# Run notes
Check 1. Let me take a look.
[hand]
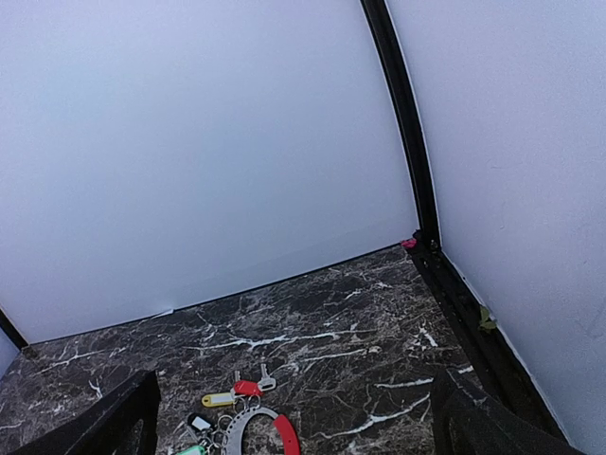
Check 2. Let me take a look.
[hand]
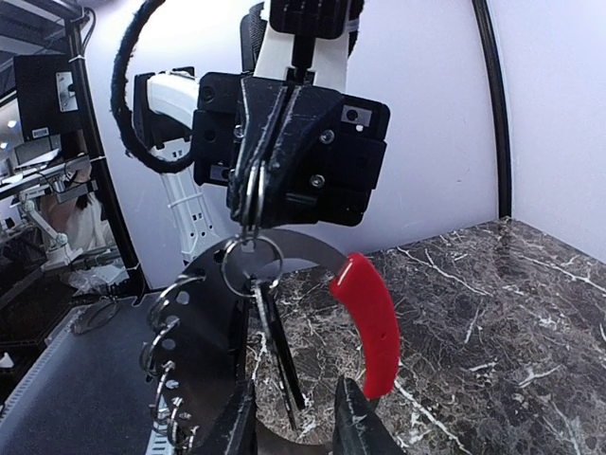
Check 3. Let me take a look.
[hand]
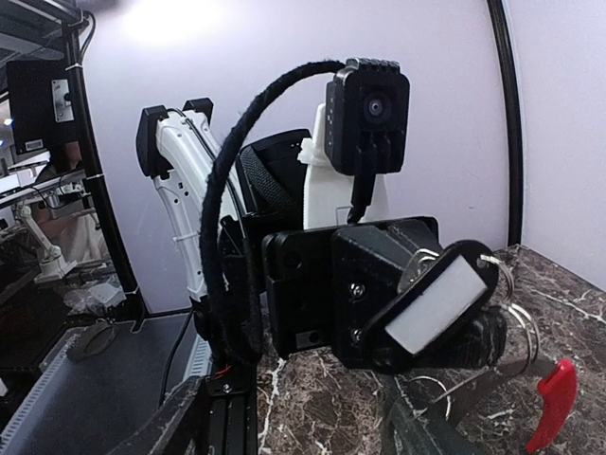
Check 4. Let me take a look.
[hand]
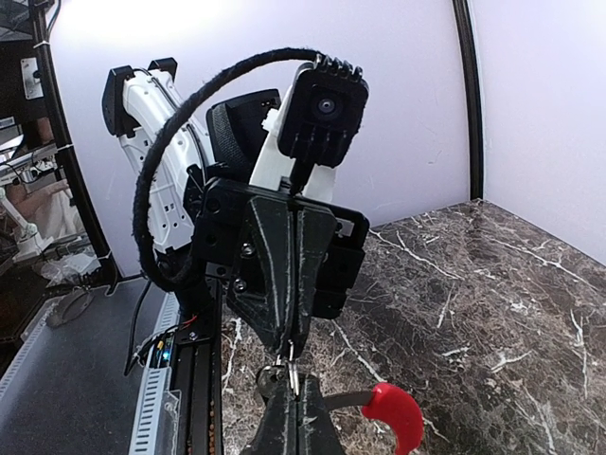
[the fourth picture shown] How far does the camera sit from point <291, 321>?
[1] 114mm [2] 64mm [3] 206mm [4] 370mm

[1]

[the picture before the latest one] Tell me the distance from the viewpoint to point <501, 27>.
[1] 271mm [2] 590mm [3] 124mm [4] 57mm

[2]

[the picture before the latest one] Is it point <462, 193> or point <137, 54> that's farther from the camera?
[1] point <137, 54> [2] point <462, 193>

[2]

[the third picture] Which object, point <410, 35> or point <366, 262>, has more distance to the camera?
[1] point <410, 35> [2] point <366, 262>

[1]

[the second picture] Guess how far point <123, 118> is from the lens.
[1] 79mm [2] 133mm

[2]

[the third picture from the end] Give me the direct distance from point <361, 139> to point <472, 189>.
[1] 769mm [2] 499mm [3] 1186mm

[1]

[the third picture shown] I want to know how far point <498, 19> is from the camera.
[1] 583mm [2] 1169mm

[1]

